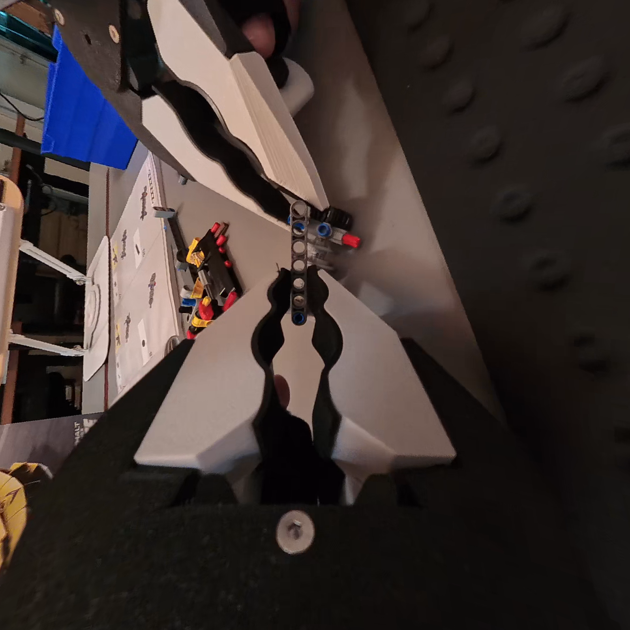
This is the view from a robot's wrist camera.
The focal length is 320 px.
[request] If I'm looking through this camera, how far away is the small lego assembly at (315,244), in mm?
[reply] about 155 millimetres
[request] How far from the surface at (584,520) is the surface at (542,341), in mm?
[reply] about 42 millimetres
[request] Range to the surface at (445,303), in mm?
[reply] about 125 millimetres
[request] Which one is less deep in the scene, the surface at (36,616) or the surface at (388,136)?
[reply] the surface at (36,616)
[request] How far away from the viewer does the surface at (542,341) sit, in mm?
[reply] about 85 millimetres
